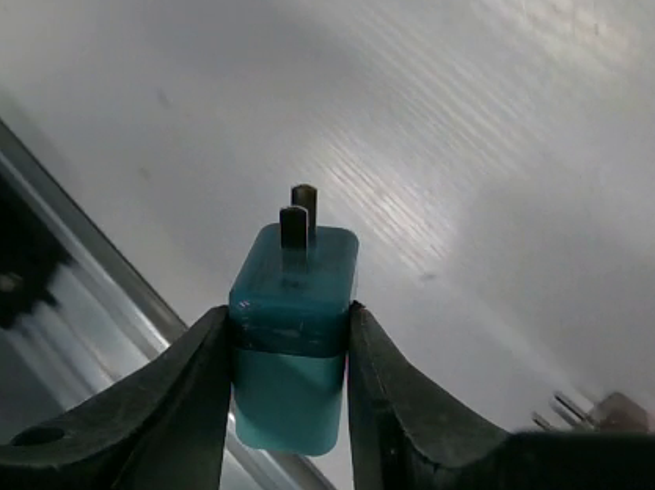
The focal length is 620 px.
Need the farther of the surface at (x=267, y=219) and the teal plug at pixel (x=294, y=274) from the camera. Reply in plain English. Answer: For the surface at (x=267, y=219) versus the teal plug at pixel (x=294, y=274), the deeper object is the surface at (x=267, y=219).
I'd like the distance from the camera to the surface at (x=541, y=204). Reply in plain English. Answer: The depth at the surface at (x=541, y=204) is 23.9 centimeters.
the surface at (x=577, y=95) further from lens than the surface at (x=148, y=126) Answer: no
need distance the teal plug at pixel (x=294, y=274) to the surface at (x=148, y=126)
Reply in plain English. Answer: The teal plug at pixel (x=294, y=274) and the surface at (x=148, y=126) are 20.5 centimeters apart.
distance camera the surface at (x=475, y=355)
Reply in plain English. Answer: Relative to the camera, the surface at (x=475, y=355) sits at a depth of 25.6 centimeters.
